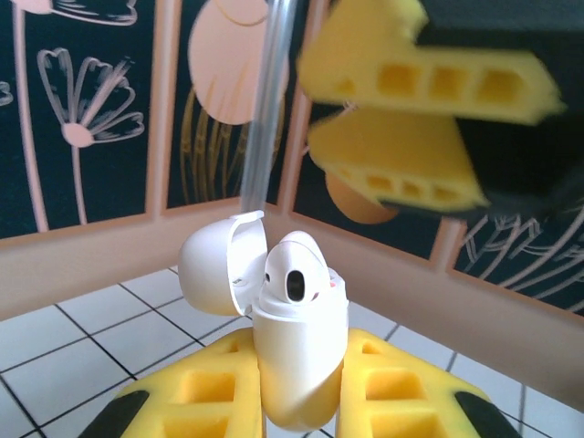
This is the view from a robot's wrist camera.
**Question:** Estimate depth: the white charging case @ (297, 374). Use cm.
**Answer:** It's 7.4 centimetres away.

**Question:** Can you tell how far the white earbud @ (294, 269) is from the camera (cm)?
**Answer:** Estimated at 7.3 centimetres.

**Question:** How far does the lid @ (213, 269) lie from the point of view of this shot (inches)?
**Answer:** It's about 2.9 inches away.

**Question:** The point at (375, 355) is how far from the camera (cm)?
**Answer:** Around 7.9 centimetres.

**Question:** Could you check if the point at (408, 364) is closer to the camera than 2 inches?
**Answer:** nope

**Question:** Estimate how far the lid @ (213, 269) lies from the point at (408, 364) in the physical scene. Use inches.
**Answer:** Roughly 1.8 inches.

